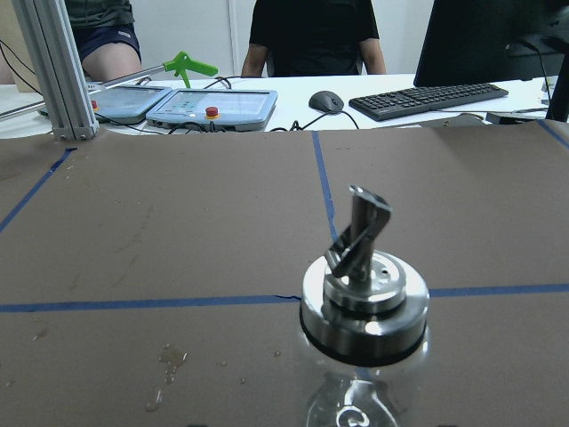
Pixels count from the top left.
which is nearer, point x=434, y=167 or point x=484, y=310 point x=484, y=310
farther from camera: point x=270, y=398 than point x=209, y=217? no
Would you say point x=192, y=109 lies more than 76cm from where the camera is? yes
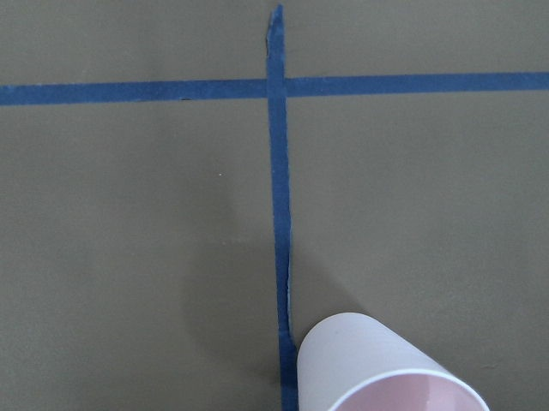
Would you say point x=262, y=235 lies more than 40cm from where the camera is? no
